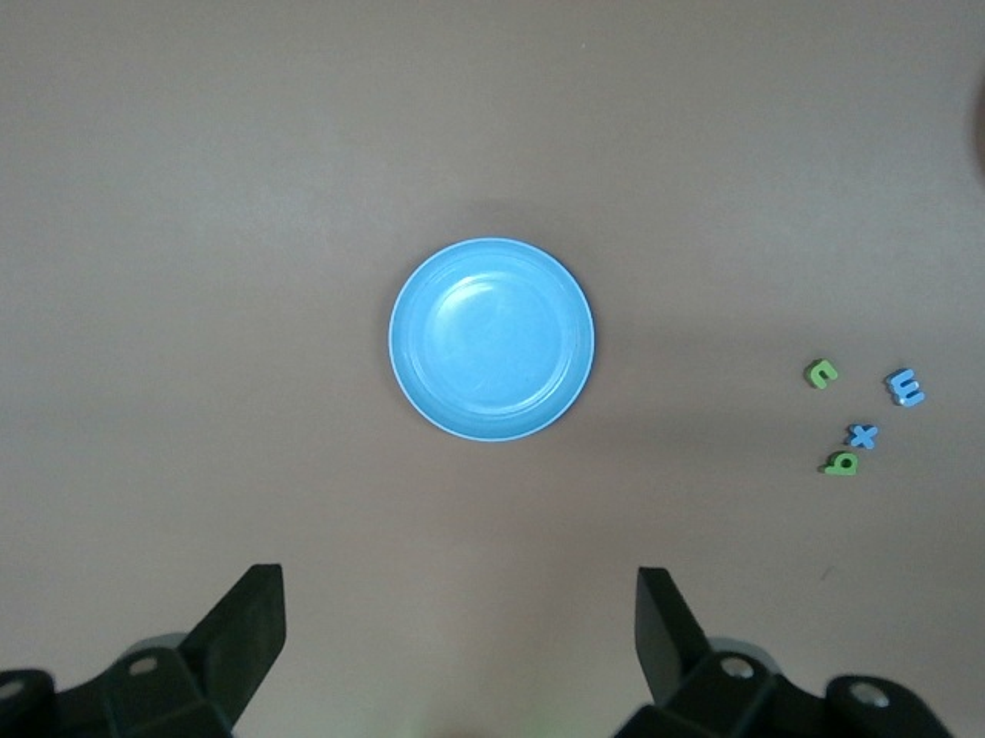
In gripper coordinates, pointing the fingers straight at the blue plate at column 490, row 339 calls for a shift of 2 mm to the right and 60 mm up.
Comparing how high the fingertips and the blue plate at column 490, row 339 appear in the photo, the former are lower.
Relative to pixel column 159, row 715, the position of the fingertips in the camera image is higher.
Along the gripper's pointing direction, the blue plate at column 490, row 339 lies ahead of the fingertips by 442 mm.
